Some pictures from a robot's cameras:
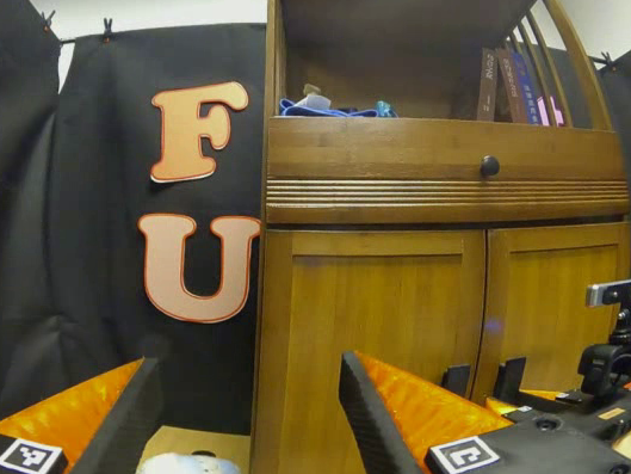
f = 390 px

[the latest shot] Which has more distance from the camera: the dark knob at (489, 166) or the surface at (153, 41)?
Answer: the surface at (153, 41)
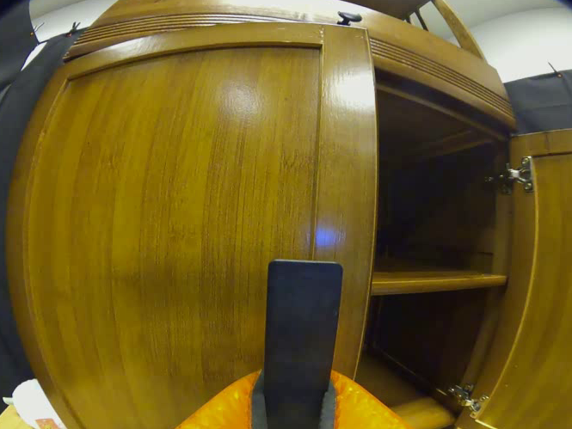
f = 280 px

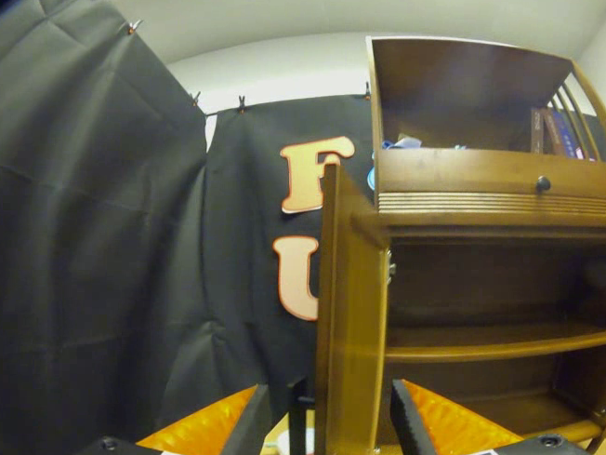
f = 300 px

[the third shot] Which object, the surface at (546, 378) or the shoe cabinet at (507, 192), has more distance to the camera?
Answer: the surface at (546, 378)
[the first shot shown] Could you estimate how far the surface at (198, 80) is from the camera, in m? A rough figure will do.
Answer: 0.97 m
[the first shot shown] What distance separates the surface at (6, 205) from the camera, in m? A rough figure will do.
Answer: 0.70 m
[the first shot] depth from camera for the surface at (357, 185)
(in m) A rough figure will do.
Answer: 0.46 m
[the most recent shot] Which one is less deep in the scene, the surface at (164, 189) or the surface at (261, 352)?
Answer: the surface at (164, 189)
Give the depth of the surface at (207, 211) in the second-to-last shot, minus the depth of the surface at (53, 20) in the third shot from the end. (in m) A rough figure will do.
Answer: -0.64 m
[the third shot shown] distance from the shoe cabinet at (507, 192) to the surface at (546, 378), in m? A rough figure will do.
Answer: 0.74 m
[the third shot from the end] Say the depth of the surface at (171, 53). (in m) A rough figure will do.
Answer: 0.97 m
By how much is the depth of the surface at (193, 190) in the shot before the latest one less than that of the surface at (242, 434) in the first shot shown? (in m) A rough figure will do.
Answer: 0.84 m
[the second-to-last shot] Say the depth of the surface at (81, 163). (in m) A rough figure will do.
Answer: 0.18 m
